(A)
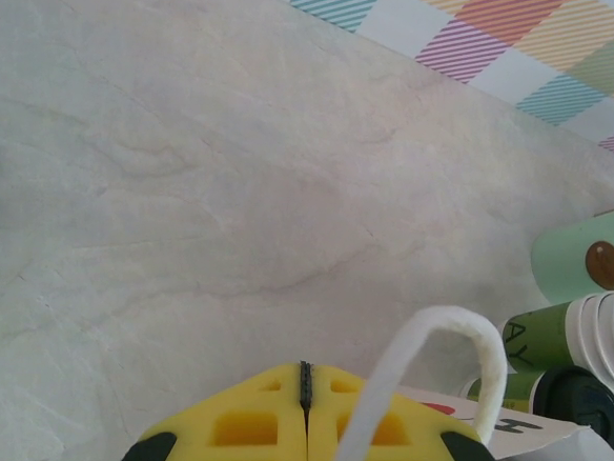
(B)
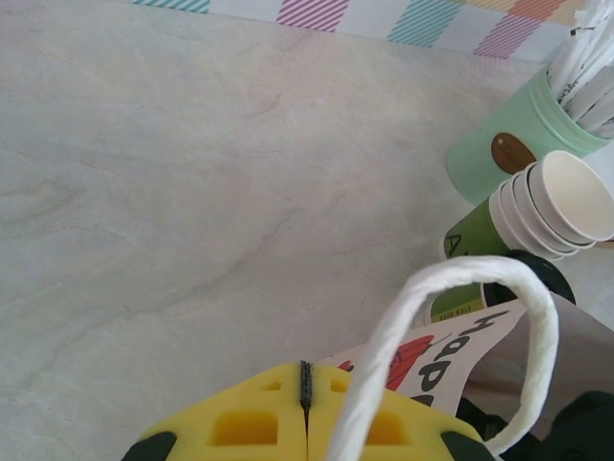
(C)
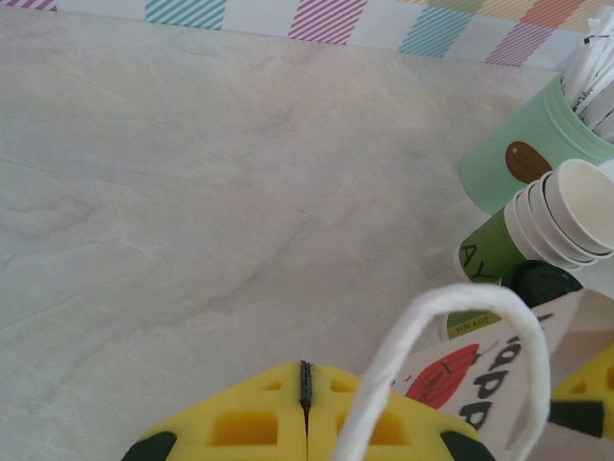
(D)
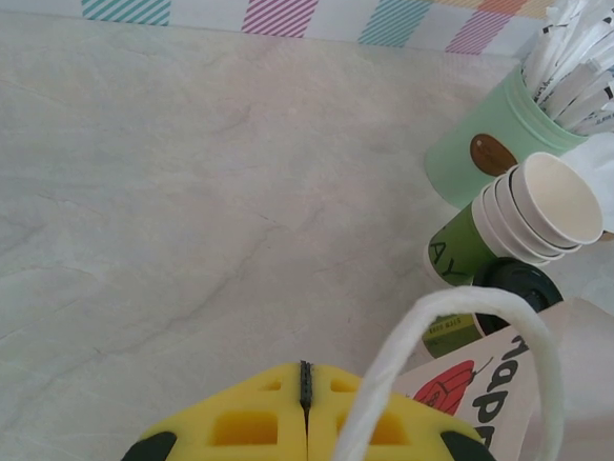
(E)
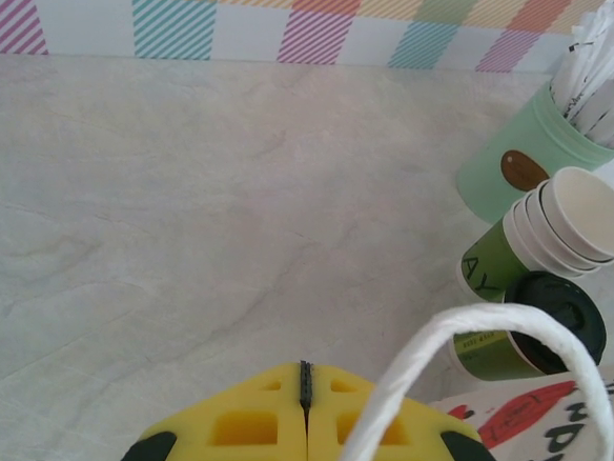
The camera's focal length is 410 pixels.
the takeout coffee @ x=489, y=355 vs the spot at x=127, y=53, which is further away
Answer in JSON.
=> {"answer": "spot at x=127, y=53"}
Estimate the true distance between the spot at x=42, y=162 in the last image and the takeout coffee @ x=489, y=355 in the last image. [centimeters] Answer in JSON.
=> {"answer_cm": 44.6}
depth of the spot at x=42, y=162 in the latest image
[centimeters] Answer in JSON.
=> {"answer_cm": 38.3}
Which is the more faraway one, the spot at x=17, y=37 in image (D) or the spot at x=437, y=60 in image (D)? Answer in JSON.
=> {"answer": "spot at x=437, y=60 in image (D)"}
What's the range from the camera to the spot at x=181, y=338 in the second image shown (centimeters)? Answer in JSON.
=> {"answer_cm": 33.4}
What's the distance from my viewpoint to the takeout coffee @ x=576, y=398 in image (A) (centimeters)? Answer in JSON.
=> {"answer_cm": 32.4}
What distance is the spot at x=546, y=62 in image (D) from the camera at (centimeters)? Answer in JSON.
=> {"answer_cm": 38.1}
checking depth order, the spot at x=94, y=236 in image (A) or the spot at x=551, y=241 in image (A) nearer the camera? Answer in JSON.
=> {"answer": "spot at x=94, y=236 in image (A)"}
